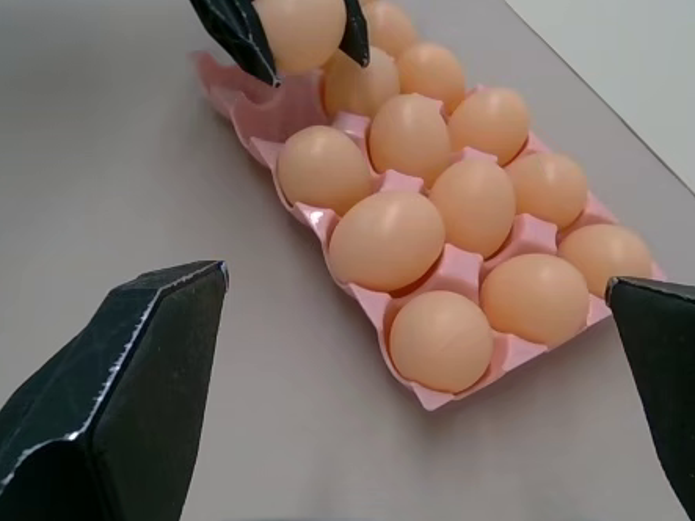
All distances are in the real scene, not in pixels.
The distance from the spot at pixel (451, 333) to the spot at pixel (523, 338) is 1.5 in.
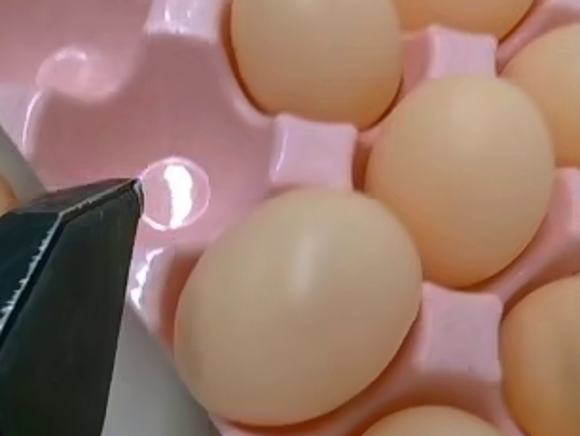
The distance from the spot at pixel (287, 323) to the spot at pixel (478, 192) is 1.8 in.
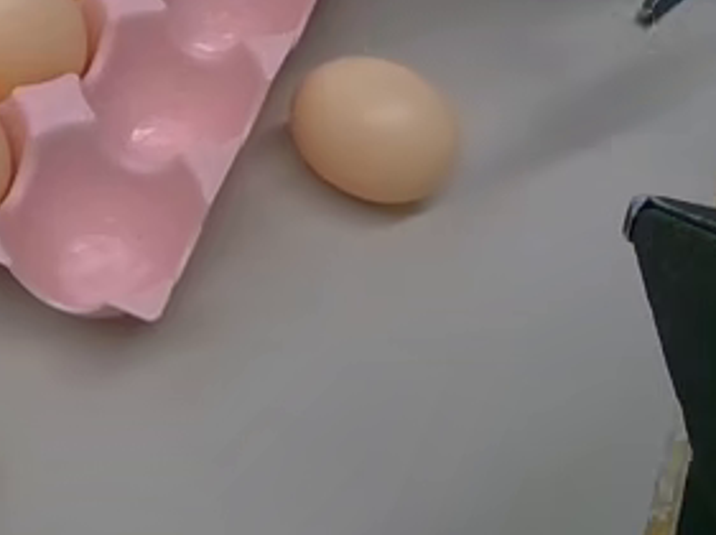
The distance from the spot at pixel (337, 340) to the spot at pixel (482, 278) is 1.8 in.
